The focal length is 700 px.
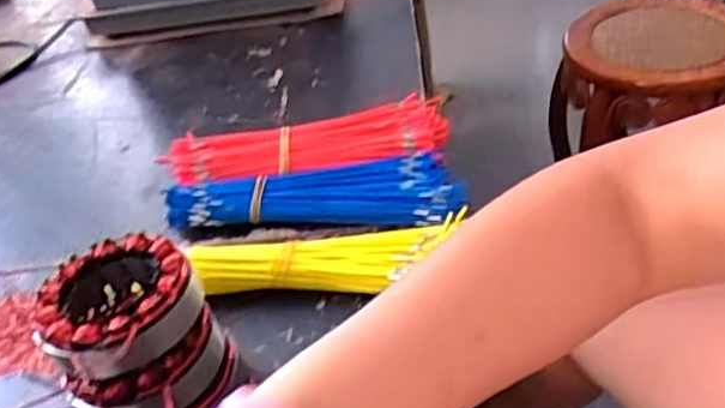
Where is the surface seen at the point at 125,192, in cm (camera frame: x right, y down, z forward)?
(-22.2, -1.1, 69.8)

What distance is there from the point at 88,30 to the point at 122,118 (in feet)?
0.679

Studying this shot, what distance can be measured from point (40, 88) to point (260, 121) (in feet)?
1.045

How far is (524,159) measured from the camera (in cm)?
146.1

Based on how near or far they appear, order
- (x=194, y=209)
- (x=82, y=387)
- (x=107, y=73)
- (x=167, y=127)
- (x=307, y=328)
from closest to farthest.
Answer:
1. (x=82, y=387)
2. (x=307, y=328)
3. (x=194, y=209)
4. (x=167, y=127)
5. (x=107, y=73)

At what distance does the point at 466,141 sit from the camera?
62.64 inches

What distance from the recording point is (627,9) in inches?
45.83

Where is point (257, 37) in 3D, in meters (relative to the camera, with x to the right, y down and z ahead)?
(-0.131, -0.210, 0.904)

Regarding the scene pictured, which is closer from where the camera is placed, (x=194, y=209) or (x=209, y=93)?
(x=194, y=209)

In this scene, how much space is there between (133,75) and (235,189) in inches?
14.39

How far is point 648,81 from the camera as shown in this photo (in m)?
1.020

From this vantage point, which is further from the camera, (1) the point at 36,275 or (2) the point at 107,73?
(2) the point at 107,73

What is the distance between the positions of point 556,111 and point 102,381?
1.010 meters

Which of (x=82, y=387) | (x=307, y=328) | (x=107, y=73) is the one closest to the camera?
(x=82, y=387)

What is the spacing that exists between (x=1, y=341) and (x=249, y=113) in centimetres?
32.7

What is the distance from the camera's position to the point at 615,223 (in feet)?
0.927

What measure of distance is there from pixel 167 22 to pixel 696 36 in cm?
79.9

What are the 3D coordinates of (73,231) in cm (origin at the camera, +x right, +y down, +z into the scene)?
(-25.4, 2.3, 66.0)

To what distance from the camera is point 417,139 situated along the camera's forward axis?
0.629 metres

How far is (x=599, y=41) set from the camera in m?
1.140

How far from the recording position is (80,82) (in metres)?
0.908

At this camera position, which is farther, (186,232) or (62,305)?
(186,232)

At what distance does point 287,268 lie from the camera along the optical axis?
533 millimetres
